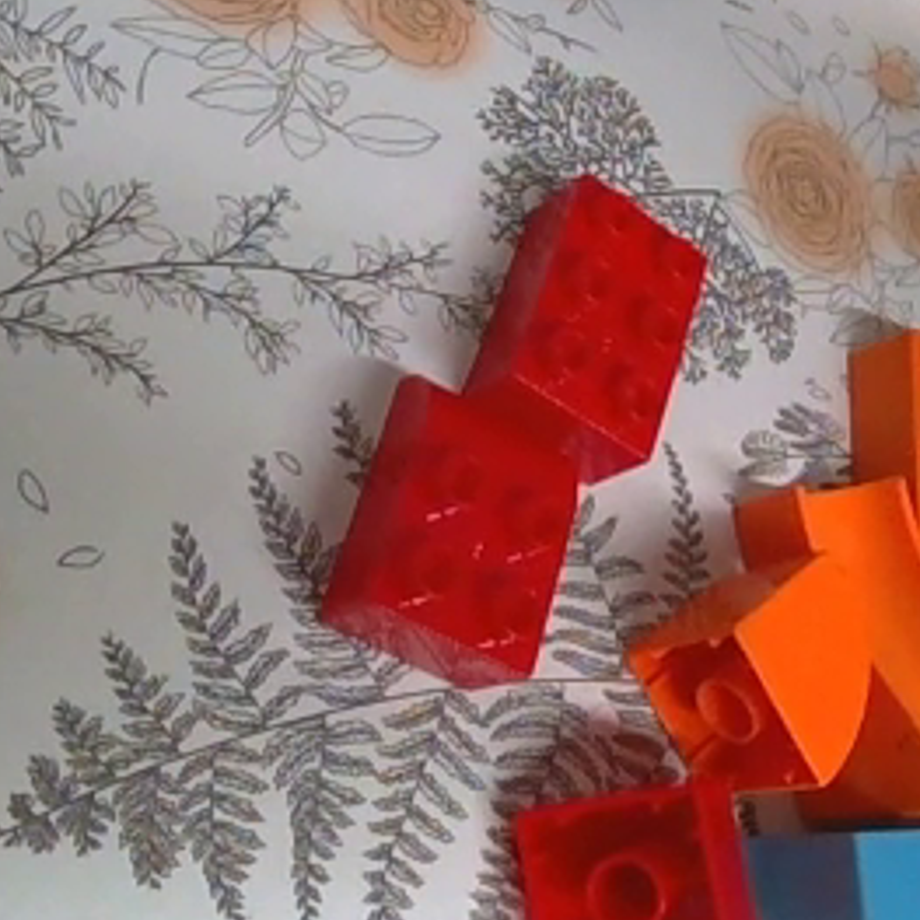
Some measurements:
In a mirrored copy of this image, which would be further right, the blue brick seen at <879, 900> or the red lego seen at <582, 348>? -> The red lego.
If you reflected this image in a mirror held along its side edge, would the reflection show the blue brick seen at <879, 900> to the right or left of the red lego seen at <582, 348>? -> Left.
